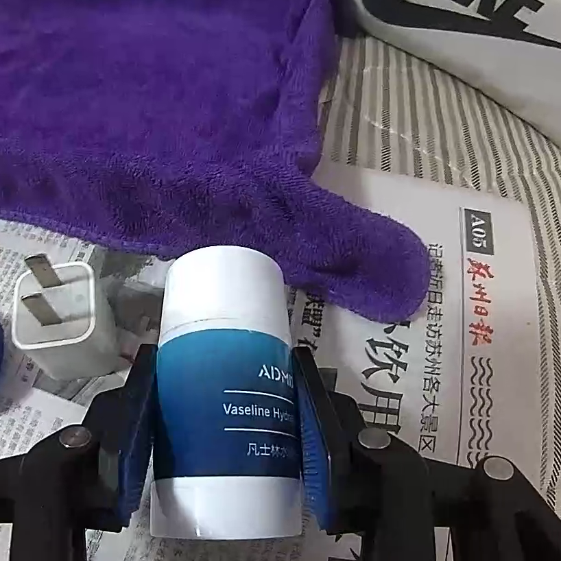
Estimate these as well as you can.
Q: Tell me the width of the blue-white jar at (x=225, y=462) in the real world. (Unit: metres)
A: It's about 0.033 meters across.
Q: So how far away from us is the blue-white jar at (x=225, y=462) in this picture? (Unit: metres)
A: 0.080 meters from the camera.
Q: Determine the distance from the towel at (x=138, y=110) to the blue-white jar at (x=225, y=462). (Unit: metres)
A: Around 0.171 meters, point to point.
